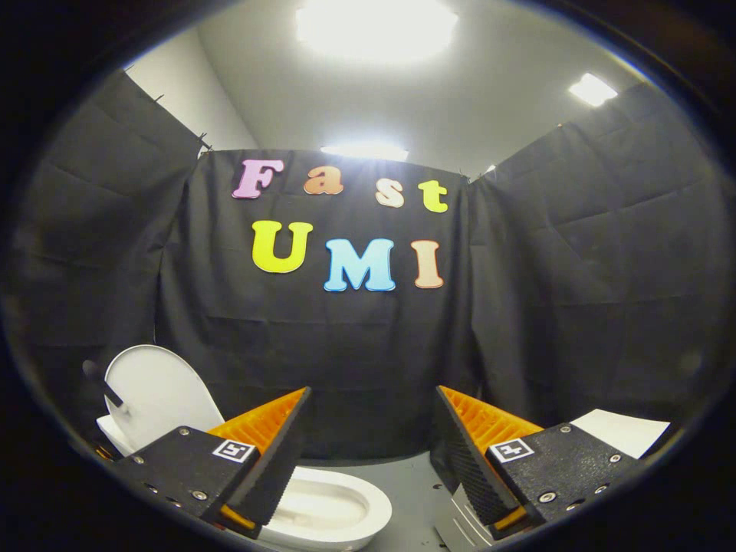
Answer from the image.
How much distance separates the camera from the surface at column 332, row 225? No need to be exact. approximately 136 centimetres
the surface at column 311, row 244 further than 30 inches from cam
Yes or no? yes
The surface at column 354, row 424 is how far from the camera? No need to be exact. approximately 101 centimetres
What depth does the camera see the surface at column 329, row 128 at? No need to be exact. approximately 291 centimetres
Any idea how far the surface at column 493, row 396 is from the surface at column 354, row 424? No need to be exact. approximately 67 centimetres
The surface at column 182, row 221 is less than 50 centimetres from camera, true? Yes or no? no
